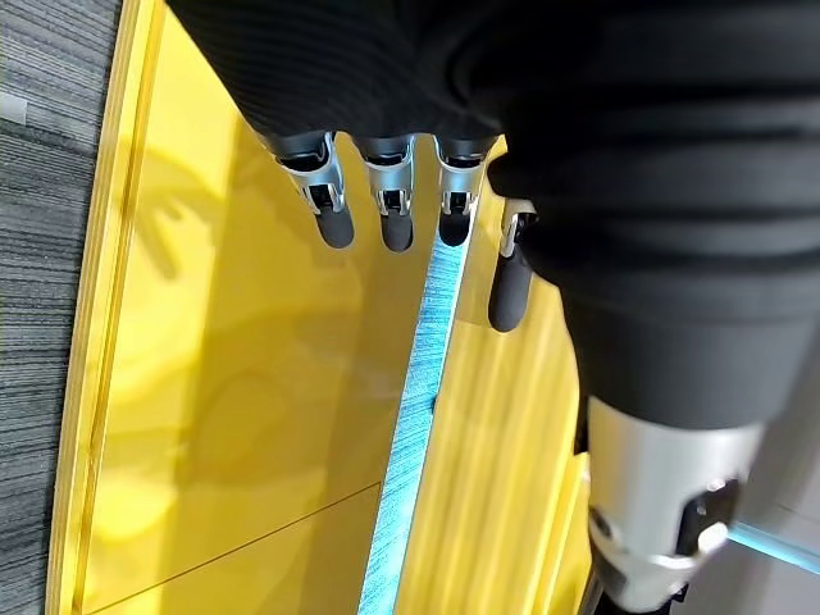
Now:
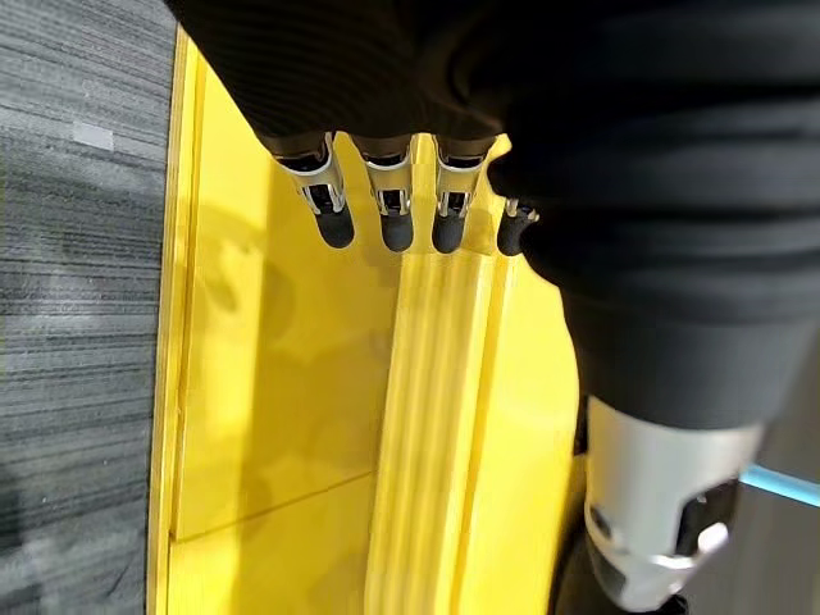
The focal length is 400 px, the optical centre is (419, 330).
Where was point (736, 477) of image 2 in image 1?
on the gripper
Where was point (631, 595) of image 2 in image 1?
on the gripper
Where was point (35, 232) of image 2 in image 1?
out of view
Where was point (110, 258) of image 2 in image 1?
[11, 256]
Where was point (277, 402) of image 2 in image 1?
[217, 445]
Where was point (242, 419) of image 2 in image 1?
[173, 467]
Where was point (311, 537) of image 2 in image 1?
[245, 589]
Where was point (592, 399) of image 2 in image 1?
on the gripper
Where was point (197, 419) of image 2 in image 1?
[117, 472]
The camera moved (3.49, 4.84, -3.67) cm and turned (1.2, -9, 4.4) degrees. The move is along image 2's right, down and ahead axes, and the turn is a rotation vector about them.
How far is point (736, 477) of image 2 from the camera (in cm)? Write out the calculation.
In image 1: it moves with the camera, so can't triangulate
Depth by eye ~ 6.3 cm
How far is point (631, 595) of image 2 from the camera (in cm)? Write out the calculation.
In image 1: it moves with the camera, so can't triangulate
Depth by eye ~ 7.6 cm
